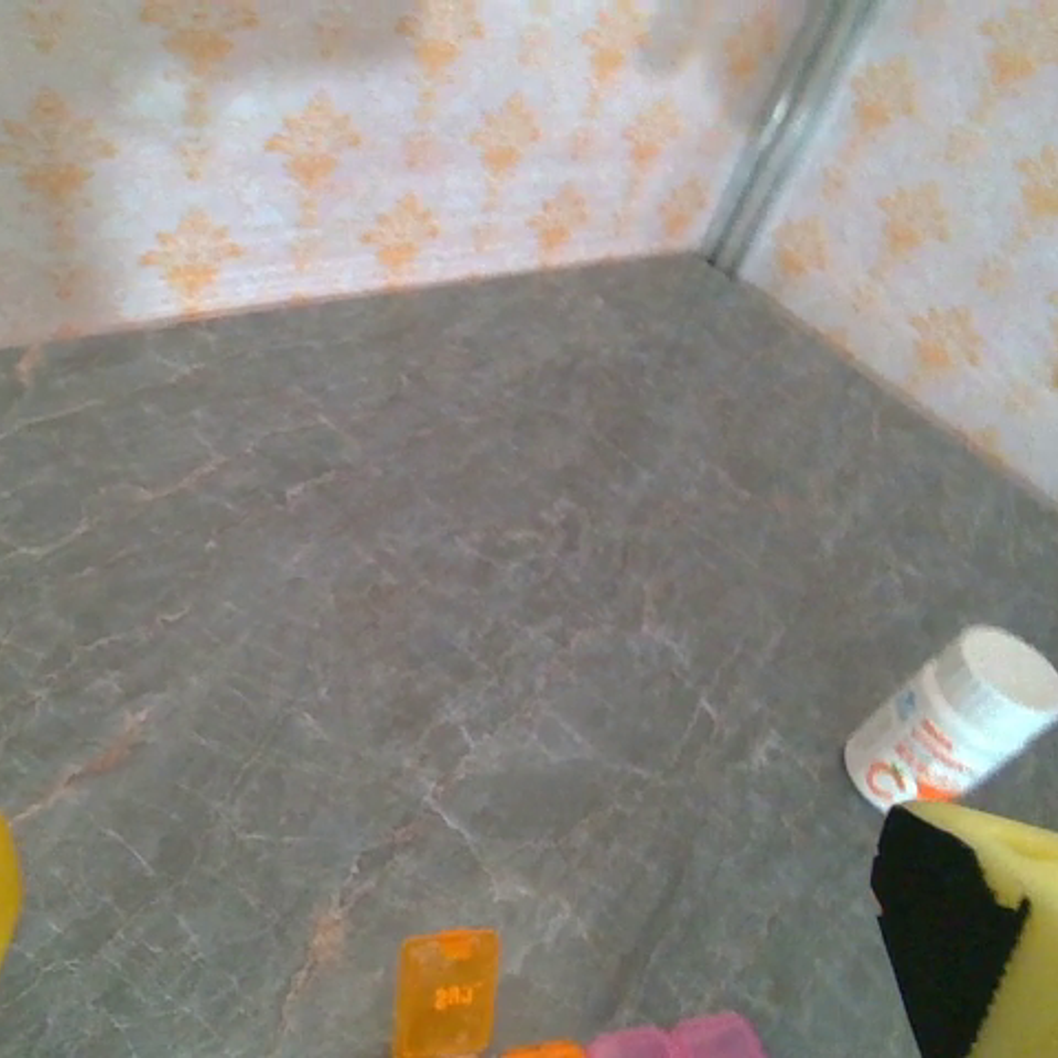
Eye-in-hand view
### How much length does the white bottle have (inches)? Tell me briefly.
3.5 inches, roughly.

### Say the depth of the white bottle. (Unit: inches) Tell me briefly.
Estimated at 12.9 inches.

